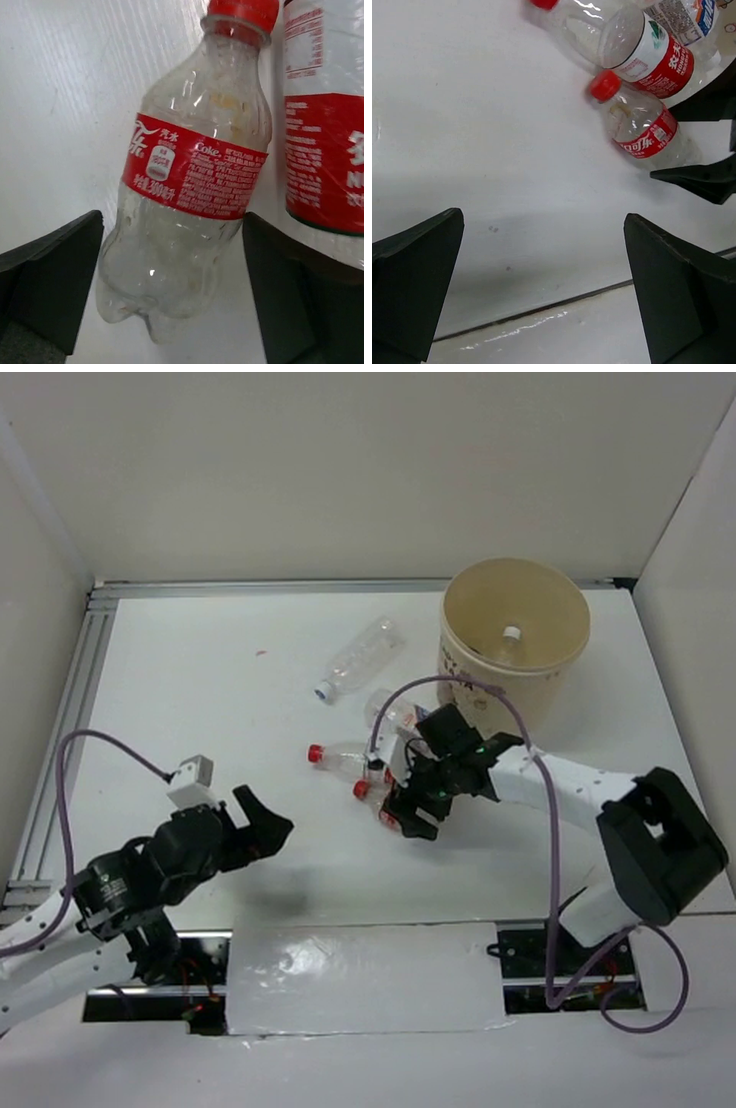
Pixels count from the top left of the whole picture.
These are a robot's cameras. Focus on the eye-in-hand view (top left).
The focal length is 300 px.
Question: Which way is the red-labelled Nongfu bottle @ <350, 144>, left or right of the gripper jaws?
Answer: right

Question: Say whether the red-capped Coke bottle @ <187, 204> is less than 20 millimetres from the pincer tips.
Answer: no

